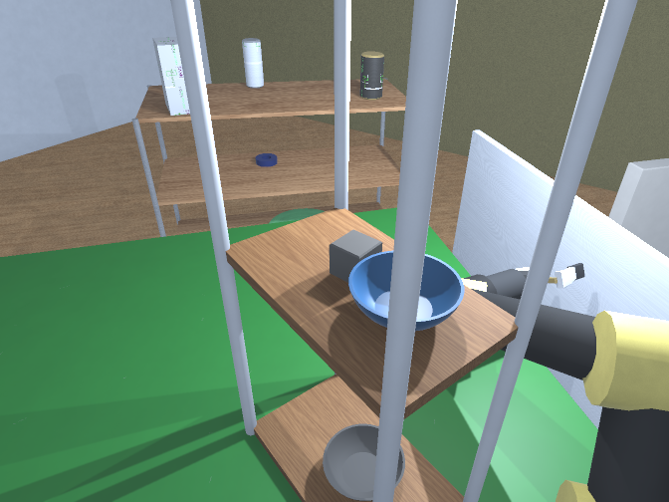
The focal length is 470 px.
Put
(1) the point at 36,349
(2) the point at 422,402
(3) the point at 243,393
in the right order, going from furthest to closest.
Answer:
(1) the point at 36,349
(3) the point at 243,393
(2) the point at 422,402

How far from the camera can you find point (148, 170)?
4.157 feet

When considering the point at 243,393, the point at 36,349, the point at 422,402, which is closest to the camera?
the point at 422,402

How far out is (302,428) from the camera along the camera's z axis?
2.216ft

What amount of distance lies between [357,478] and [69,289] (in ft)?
2.301

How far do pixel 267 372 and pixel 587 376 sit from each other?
1.619 feet

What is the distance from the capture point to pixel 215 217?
48.2cm

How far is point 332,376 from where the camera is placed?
754mm

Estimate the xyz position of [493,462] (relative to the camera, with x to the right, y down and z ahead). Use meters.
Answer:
(0.222, 0.296, 0.641)

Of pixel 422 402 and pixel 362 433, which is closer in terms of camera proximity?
pixel 422 402

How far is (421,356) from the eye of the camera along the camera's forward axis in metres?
0.379

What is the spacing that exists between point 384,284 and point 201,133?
0.218 meters

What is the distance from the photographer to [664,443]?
1.334ft

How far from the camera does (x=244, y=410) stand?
65.4 cm

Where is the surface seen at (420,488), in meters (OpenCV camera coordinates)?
(0.112, 0.307, 0.598)

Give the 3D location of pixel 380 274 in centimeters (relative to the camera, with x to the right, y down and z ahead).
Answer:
(4.5, 2.2, 44.6)

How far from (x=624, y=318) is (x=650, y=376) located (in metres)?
0.056

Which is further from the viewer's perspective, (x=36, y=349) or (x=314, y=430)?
(x=36, y=349)

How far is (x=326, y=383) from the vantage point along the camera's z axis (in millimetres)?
742

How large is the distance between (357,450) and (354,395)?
9.6 cm

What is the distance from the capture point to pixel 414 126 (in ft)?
0.676

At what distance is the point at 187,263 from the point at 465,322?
76.8cm
